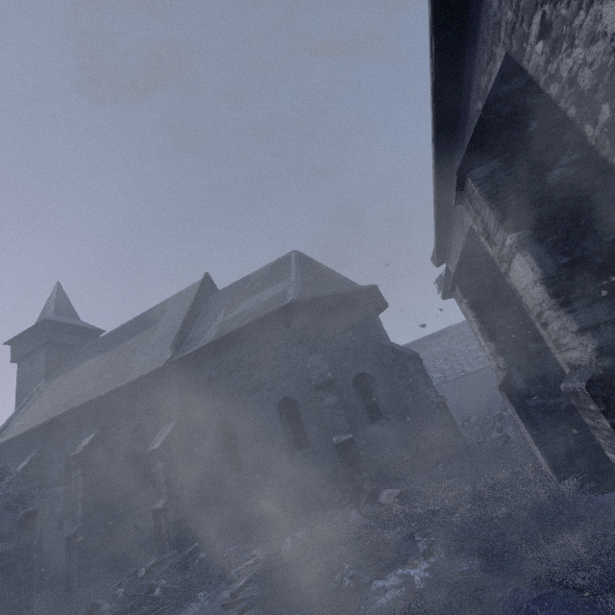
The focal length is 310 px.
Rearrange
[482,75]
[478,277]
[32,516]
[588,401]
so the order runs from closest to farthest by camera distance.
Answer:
[588,401], [482,75], [478,277], [32,516]

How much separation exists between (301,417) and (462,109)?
32.8 ft

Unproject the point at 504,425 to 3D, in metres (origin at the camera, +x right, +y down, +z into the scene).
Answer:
(8.80, 5.25, 13.71)

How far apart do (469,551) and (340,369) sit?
675cm

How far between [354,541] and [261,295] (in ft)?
32.5

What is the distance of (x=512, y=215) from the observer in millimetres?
3268

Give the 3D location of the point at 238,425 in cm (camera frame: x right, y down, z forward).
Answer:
(-266, 456, 1191)

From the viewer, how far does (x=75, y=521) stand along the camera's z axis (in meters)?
11.9

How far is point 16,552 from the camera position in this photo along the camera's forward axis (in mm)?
8242

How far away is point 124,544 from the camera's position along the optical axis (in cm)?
1213

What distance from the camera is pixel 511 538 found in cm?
452

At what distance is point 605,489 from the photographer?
5633mm

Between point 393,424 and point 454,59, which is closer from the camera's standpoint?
point 454,59

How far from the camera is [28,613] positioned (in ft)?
26.2

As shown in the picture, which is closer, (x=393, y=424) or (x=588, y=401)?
(x=588, y=401)

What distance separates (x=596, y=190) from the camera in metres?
3.04

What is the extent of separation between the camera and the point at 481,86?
4477 mm

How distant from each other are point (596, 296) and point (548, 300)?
0.36 metres

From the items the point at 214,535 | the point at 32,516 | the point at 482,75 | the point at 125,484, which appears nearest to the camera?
the point at 482,75

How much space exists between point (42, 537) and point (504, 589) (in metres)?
18.6

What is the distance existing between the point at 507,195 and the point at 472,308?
170 inches

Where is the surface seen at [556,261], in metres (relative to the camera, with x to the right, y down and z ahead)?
(2.46, -0.45, 3.03)

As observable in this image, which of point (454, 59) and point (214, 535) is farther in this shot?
point (214, 535)
